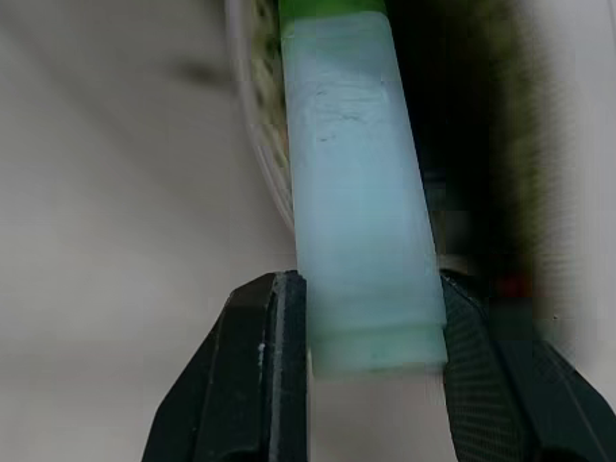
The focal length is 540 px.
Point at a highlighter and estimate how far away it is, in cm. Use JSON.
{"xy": [365, 177], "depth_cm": 9.6}
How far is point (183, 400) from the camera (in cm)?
6.5
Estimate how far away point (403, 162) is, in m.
0.098
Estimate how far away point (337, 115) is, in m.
0.102
